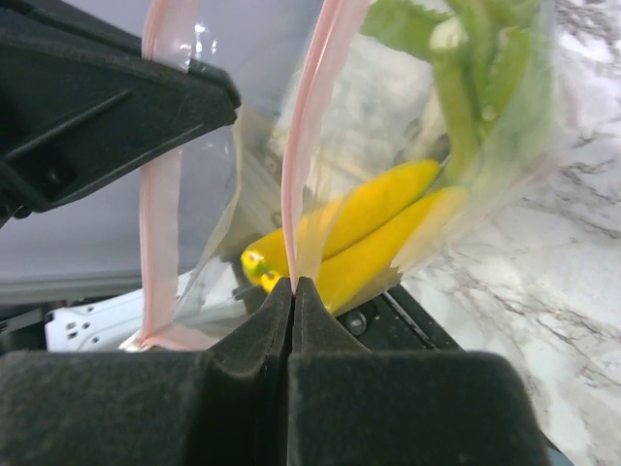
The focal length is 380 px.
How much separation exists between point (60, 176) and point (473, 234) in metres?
0.355

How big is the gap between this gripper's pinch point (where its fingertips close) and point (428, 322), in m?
0.315

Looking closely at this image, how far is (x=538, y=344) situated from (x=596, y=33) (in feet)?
0.880

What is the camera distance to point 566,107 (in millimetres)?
326

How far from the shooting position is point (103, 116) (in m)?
0.132

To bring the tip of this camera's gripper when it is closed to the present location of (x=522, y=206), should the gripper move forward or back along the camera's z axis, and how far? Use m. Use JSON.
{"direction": "forward", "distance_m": 0.202}

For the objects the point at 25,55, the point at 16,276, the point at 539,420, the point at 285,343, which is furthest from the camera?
the point at 16,276

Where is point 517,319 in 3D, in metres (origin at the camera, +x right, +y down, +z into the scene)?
(0.192, 0.079, 0.354)

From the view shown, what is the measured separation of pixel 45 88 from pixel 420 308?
394mm

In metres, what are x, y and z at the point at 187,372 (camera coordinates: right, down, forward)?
(-0.011, 0.012, 0.033)

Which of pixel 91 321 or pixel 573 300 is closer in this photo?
pixel 573 300

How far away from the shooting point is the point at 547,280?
1.103ft

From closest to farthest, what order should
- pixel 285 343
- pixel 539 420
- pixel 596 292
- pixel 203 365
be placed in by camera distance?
pixel 203 365 → pixel 285 343 → pixel 596 292 → pixel 539 420

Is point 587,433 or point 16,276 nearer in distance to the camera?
point 587,433

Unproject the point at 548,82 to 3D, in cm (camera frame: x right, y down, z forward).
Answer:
(20.7, -13.5, 33.1)

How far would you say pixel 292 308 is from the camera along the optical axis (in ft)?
0.362

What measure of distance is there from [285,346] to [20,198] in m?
0.123

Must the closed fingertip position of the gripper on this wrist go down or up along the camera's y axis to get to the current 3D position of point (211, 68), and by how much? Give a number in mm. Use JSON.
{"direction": "up", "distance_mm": 79}

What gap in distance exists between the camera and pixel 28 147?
13.1 cm

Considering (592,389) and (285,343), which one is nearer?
(285,343)

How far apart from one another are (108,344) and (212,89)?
1.125 feet

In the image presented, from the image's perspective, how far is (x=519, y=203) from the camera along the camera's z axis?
1.160 feet

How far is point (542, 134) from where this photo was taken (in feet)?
1.089

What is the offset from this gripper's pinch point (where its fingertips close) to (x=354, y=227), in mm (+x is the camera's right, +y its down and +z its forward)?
(30, -24, 70)

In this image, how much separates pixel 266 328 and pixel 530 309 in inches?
13.11

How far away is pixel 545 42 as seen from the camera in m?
0.335

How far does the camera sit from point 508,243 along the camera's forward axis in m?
0.360
